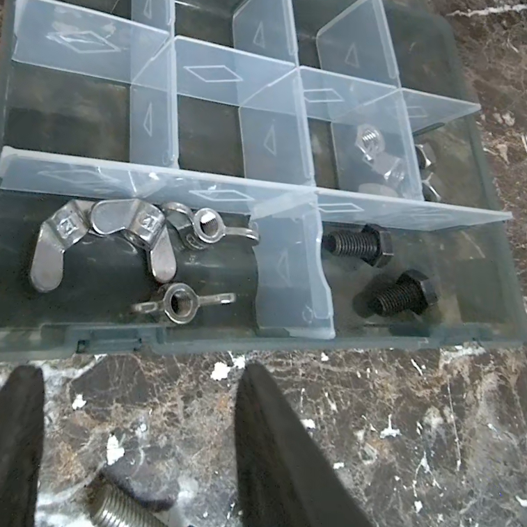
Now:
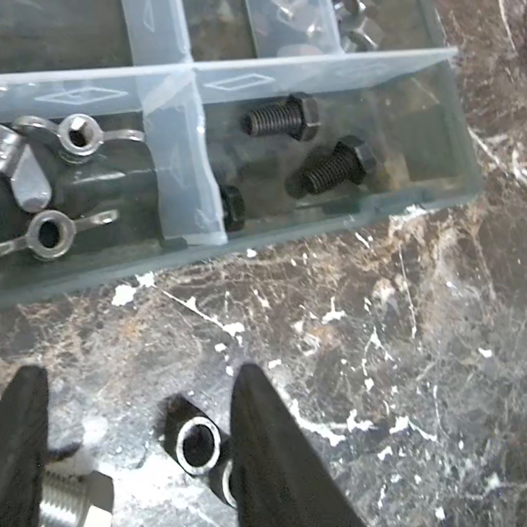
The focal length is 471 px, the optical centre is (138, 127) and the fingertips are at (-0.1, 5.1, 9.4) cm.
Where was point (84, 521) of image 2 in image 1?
out of view
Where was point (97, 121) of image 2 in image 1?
[220, 217]
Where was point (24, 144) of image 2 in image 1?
[164, 224]
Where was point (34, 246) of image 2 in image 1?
[167, 310]
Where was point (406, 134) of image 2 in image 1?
[459, 278]
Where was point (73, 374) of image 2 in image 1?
[175, 433]
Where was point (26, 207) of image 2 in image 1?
[157, 277]
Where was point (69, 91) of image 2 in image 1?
[216, 190]
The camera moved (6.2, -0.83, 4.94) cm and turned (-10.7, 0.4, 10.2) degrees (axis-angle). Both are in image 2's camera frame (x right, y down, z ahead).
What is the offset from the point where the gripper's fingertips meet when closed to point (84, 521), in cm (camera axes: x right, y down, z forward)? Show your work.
Match in image 1: out of view, so can't triangulate
Depth by eye ≈ 16.3 cm
Right of the camera ≈ -1.9 cm
Down from the camera ≈ 12.8 cm
From the fingertips = (right, down, depth) - fingertips = (-1.9, 12.8, 16.3) - (-0.1, 5.1, 9.4) = (-1.8, 7.7, 6.9) cm
Would the fingertips close on that exact spot? no
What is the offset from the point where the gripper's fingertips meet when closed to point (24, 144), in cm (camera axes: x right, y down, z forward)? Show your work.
Match in image 1: (164, 224)
Lens distortion: small
With the camera's turn undone = (164, 224) rotated by (10.7, -0.4, -10.2) degrees = (169, 129)
Shift in x = 169 - 24 = 145 px
Pixels from centre = 169 - 138 = 31 px
Depth = (focal length × move right - pixels from centre × move ahead) / shift = (471 × 6.2 - 31 × 4.94) / 145 = (2920.2 - 153.14) / 145 = 2767.06 / 145 = 19.1 cm
Right of the camera = (x - centre x) × depth / focal length = (24 - 138) × 19.1 / 471 = -4.6 cm
Down from the camera = (y - centre y) × depth / focal length = (144 - 127) × 19.1 / 471 = 0.7 cm
From the fingertips = (right, down, depth) - fingertips = (-4.6, 0.7, 19.1) - (-0.1, 5.1, 9.4) = (-4.5, -4.4, 9.7) cm
Would the fingertips close on that exact spot? no
